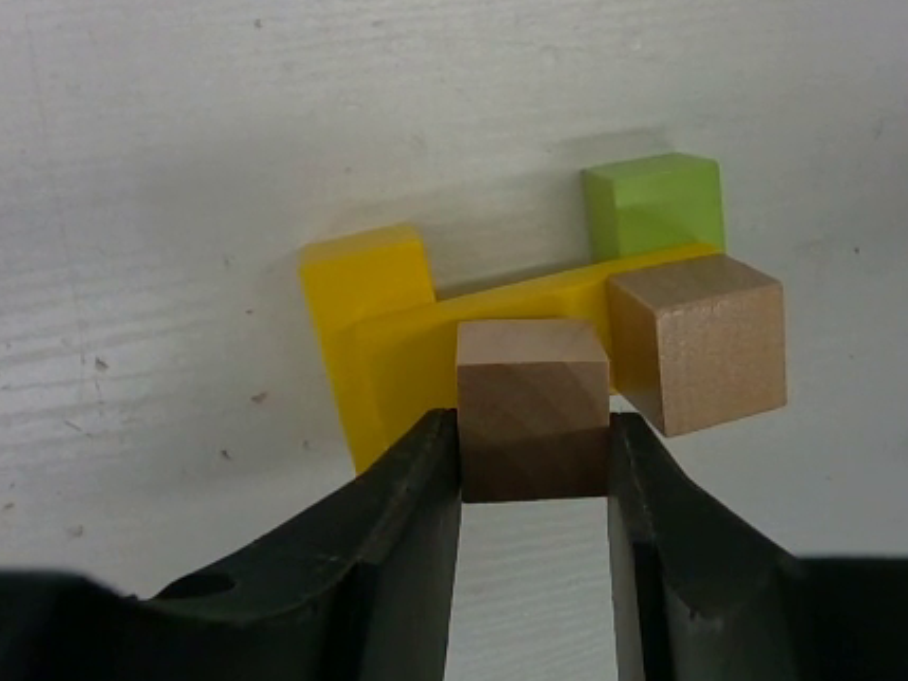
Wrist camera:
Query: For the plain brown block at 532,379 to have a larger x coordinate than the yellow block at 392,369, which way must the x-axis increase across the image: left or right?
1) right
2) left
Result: 1) right
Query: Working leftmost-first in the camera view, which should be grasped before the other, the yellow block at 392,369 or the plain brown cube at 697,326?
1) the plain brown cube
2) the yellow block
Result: 2) the yellow block
